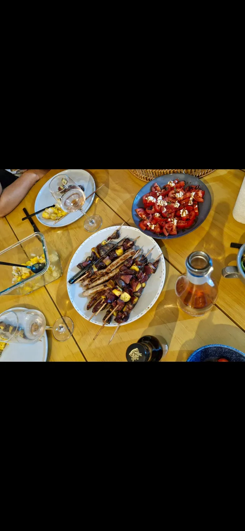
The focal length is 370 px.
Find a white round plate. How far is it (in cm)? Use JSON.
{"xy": [147, 290], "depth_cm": 105.7}
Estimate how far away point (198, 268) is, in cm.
75.9
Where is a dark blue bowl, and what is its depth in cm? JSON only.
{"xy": [161, 183], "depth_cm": 115.0}
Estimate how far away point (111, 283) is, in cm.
109.0
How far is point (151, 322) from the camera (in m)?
1.034
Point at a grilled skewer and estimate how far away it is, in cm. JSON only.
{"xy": [129, 304], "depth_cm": 104.8}
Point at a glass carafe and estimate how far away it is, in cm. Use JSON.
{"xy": [197, 285], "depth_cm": 85.7}
